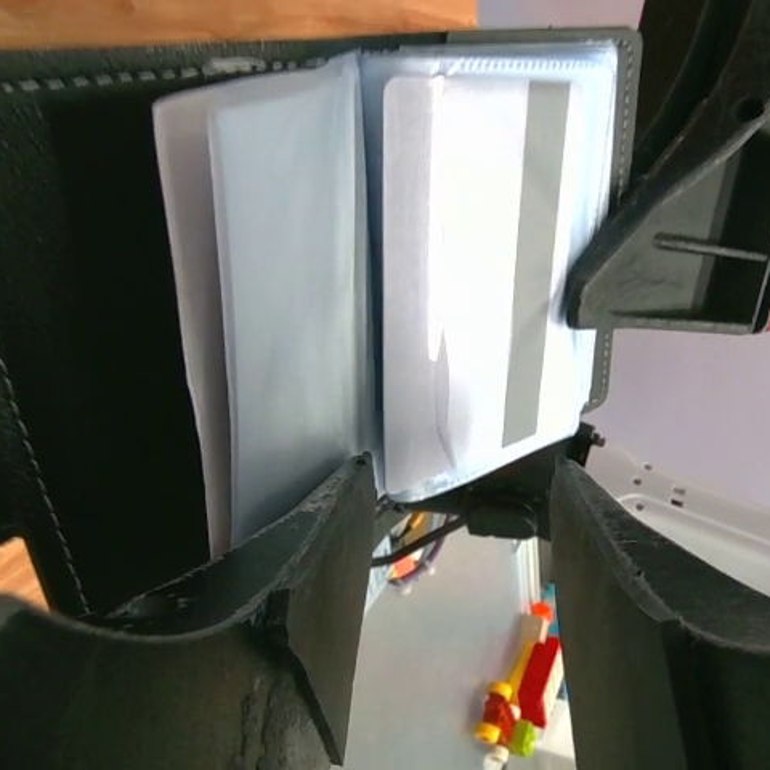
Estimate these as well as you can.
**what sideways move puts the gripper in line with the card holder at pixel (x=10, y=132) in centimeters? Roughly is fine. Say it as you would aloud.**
Left: five centimetres

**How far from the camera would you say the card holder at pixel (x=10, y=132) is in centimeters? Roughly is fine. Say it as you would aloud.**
Eight centimetres

